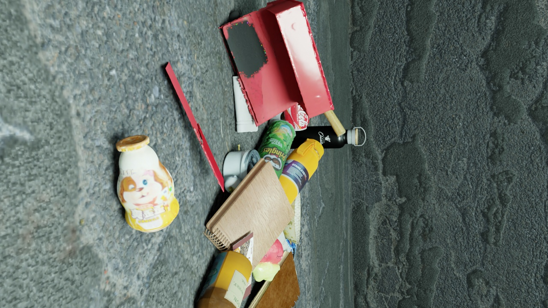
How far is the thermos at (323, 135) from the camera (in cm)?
105.1
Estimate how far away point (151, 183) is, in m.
0.419
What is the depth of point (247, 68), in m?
0.876
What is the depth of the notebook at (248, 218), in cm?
75.2
